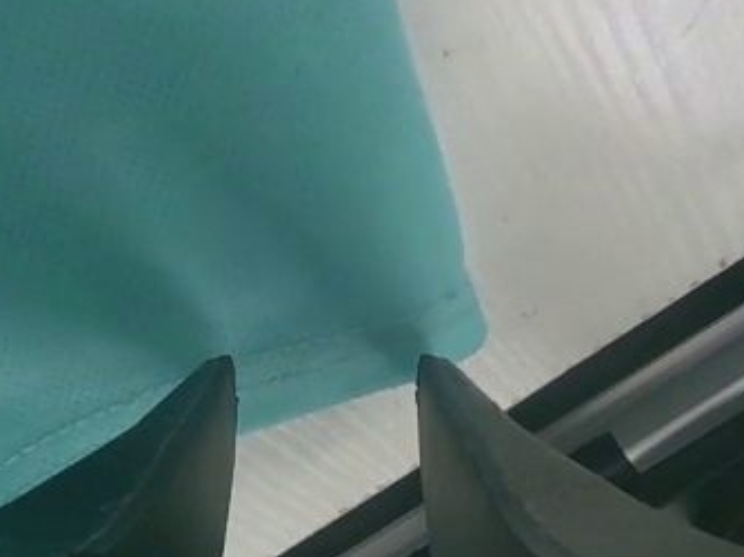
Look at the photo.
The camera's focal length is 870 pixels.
Q1. Depth reading at the cloth at (1, 107)?
A1. It's 4.6 in away.

Q2. For this frame, decide whether the end effector is aligned with the cloth at (1, 107) to within 2 in.
A2. no

